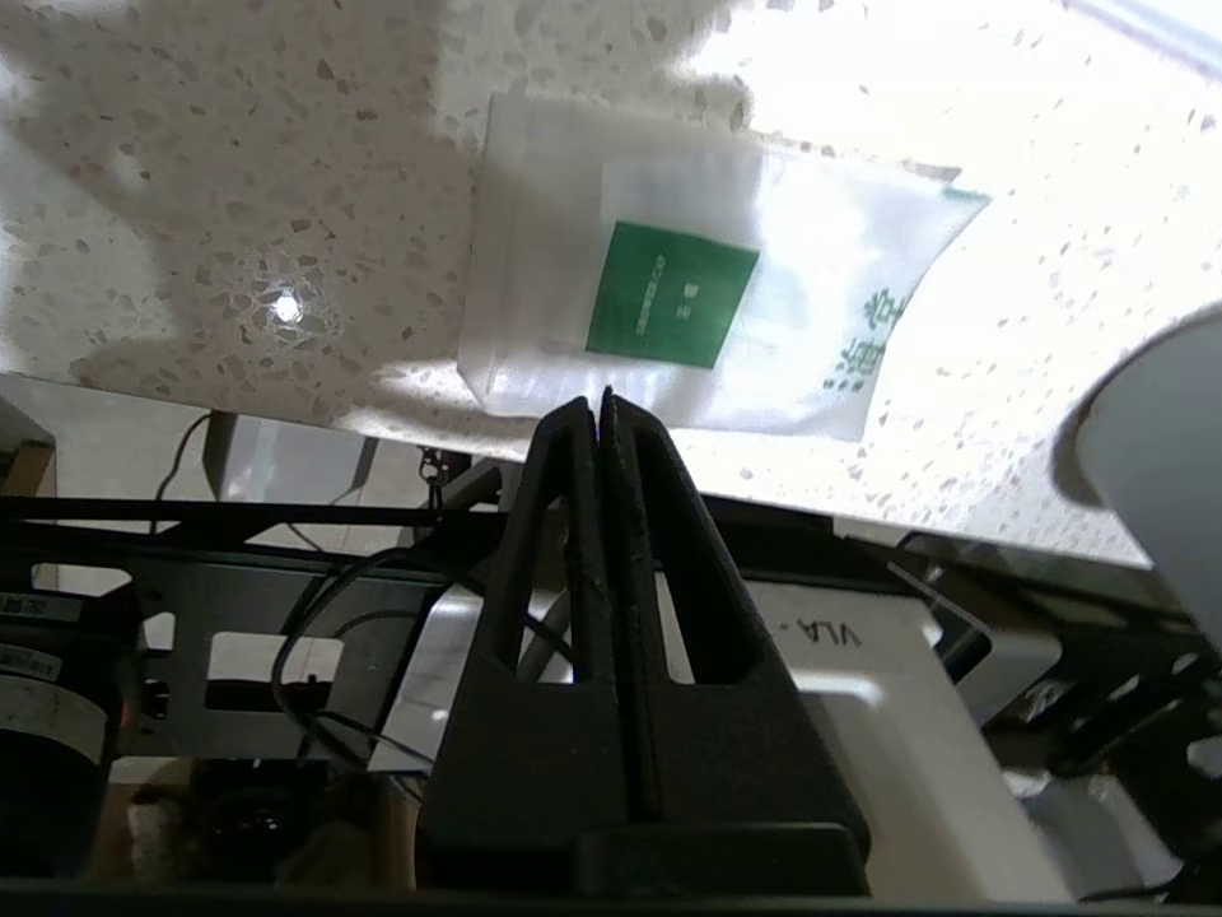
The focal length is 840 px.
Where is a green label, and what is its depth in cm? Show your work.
Position in the image: (672, 284)
Endpoints: (600, 283), (733, 313)
Size in the image = √((733 - 600)² + (313 - 283)²) = 136 px
Actual size ≈ 2.7 cm
Depth = focal length × actual size / size in the image = 840 × 2.7 / 136 = 16.7 cm
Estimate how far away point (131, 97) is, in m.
0.133
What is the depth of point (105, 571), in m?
0.319
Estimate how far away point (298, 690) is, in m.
0.390
